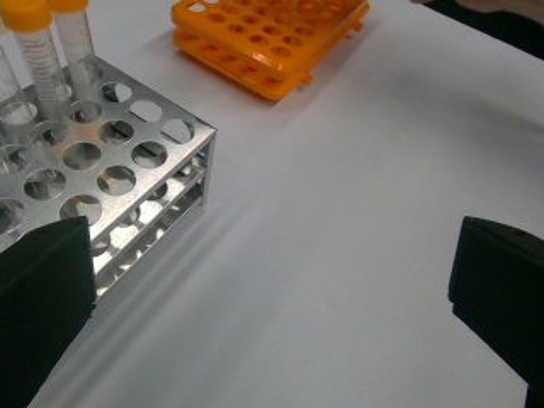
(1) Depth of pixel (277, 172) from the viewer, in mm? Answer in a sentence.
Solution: Pixel (277, 172) is at a depth of 303 millimetres.
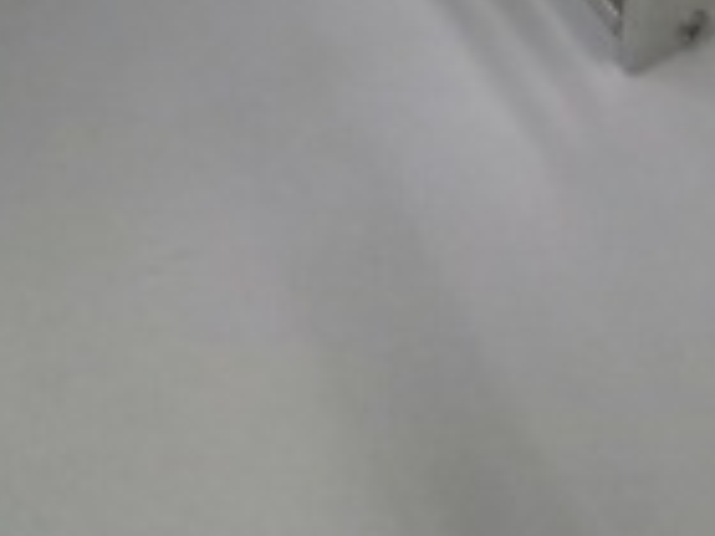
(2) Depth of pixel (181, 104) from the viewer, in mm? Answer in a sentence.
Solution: Pixel (181, 104) is at a depth of 266 millimetres.
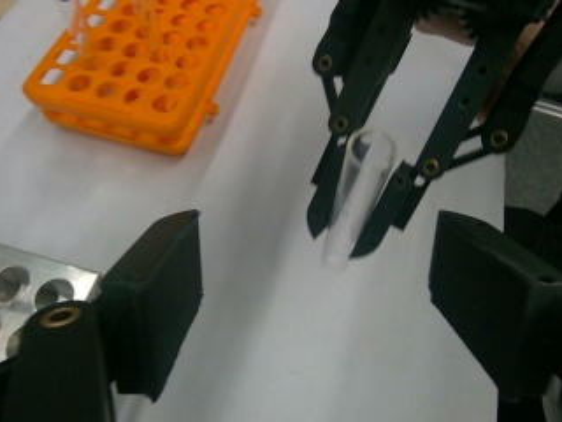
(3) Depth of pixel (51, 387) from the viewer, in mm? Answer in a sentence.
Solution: Pixel (51, 387) is at a depth of 50 millimetres.
